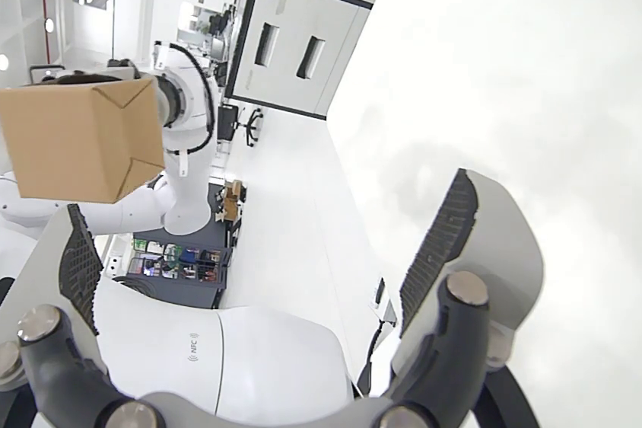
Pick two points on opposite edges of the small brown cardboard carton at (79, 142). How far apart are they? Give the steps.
Physical size: about 8.2 cm
Edges: (75, 84), (83, 201)
Apparent size = sqrt((83 - 75)^2 + (201 - 84)^2) = 117 px
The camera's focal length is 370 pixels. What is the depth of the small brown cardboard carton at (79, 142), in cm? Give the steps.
Depth = focal length * physical size / apparent size = 370 * 8.2 / 117 = 25.9 cm
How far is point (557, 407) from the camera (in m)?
0.25
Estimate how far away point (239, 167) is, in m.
5.70
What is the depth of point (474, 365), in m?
0.07
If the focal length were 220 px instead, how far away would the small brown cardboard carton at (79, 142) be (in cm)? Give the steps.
Depth = focal length * physical size / apparent size = 220 * 8.2 / 117 = 15.4 cm
